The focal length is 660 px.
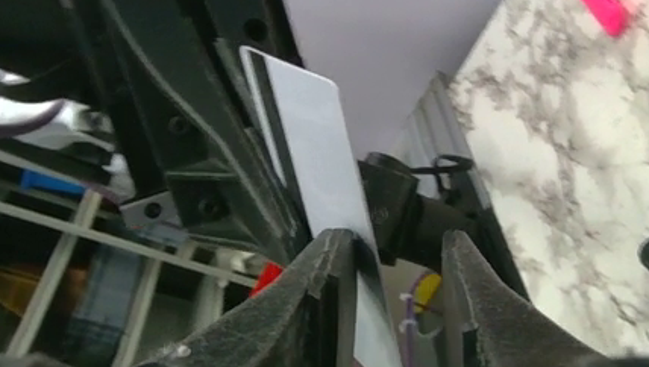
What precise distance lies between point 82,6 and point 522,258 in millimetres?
402

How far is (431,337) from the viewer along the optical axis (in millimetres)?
620

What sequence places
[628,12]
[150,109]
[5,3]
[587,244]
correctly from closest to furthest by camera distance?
[150,109]
[5,3]
[587,244]
[628,12]

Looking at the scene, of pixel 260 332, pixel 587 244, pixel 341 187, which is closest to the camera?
pixel 260 332

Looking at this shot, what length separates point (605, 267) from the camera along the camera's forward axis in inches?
16.78

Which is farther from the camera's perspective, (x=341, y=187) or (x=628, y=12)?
(x=628, y=12)

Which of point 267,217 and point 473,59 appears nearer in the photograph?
point 267,217

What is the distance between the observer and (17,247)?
8.537 ft

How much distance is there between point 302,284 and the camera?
4.25 inches

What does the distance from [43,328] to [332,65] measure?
2.077 metres

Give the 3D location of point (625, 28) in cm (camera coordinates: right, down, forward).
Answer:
(23.8, -12.3, 48.8)

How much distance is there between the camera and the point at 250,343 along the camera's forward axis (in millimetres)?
86

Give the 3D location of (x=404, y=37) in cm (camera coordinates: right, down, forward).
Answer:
(9.9, -17.9, 79.6)

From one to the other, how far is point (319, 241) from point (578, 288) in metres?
0.367

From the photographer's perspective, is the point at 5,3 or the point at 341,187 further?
the point at 5,3

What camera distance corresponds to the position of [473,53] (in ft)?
2.474

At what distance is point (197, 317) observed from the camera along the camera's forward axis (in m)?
2.792

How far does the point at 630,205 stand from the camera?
423mm

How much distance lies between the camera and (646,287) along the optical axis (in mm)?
385

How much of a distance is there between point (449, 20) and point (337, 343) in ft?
2.347

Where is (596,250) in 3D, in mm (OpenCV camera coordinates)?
(191, 48, 440)

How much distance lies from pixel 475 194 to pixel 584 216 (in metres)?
0.163

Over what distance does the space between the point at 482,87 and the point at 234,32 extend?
529 millimetres
